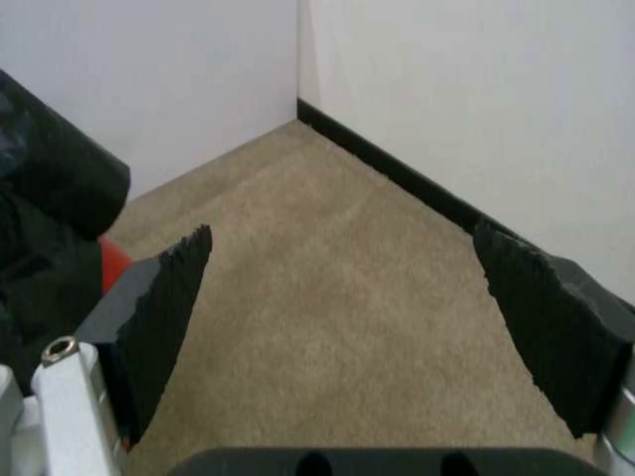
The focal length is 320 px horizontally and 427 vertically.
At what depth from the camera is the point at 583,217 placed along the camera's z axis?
1.897ft

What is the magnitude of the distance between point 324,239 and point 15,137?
21.70 inches

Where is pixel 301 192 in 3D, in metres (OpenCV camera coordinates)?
(-0.038, -0.090, 0.803)

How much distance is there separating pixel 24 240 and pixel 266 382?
1.219 ft

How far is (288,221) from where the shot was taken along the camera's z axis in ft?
2.422

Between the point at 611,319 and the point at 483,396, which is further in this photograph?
the point at 483,396

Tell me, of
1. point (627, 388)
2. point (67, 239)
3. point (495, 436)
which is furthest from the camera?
point (495, 436)

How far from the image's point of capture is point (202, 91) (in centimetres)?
76.5

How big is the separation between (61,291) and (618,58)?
0.714 metres

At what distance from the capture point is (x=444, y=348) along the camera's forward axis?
1.836 feet

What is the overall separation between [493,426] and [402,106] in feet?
1.764

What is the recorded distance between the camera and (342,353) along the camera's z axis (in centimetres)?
54.4

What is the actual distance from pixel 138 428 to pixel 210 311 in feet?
1.734

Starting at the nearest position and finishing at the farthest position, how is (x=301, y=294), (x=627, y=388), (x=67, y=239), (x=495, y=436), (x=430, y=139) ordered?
1. (x=627, y=388)
2. (x=67, y=239)
3. (x=495, y=436)
4. (x=301, y=294)
5. (x=430, y=139)

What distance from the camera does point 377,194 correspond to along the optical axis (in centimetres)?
82.1

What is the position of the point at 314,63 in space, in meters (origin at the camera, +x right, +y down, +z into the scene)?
(-0.008, -0.383, 0.921)

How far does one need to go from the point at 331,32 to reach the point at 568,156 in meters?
0.578

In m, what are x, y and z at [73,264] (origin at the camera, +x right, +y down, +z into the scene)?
(-0.167, 0.012, 0.219)

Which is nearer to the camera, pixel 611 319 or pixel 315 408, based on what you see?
pixel 611 319

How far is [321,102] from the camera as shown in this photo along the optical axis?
0.954 m

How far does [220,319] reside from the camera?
56.9 cm

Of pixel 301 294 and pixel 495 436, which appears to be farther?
pixel 301 294

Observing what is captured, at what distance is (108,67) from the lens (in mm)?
611
